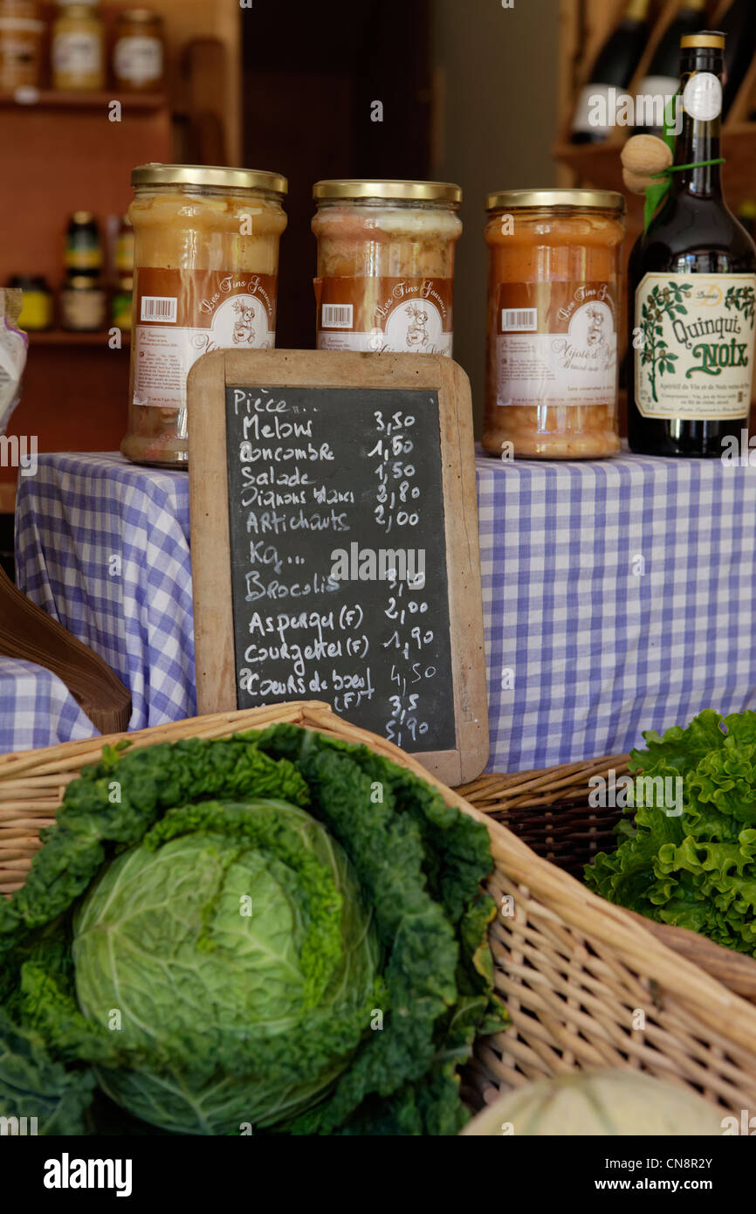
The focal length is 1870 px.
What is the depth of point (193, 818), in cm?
87.8
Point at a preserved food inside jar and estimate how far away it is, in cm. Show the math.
Position in the image: (196, 286)
Opposite edges: (151, 461), (226, 170)
Size in the image = √((226 - 151)² + (461 - 170)²) = 301 px
Real size ≈ 17.4 cm
Distance = focal length · real size / size in the image = 1870 · 17.4 / 301 = 108.1 cm
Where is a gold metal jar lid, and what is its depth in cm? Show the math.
Position in the image: (208, 177)
Opposite edges: (131, 173), (288, 182)
Size in the image = √((288 - 131)² + (182 - 173)²) = 157 px
Real size ≈ 8.9 cm
Distance = focal length · real size / size in the image = 1870 · 8.9 / 157 = 106.0 cm
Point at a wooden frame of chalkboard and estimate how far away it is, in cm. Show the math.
Position in the image: (450, 561)
Opposite edges: (278, 350), (442, 780)
Size in the image = √((442 - 278)² + (780 - 350)²) = 460 px
Real size ≈ 26.9 cm
Distance = focal length · real size / size in the image = 1870 · 26.9 / 460 = 109.4 cm
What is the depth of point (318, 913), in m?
0.86
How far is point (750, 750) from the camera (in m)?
1.09
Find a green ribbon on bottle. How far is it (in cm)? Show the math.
Position in the image: (666, 174)
Opposite edges: (647, 231), (678, 89)
Size in the image = √((678 - 647)² + (231 - 89)²) = 145 px
Real size ≈ 9.7 cm
Distance = focal length · real size / size in the image = 1870 · 9.7 / 145 = 125.1 cm
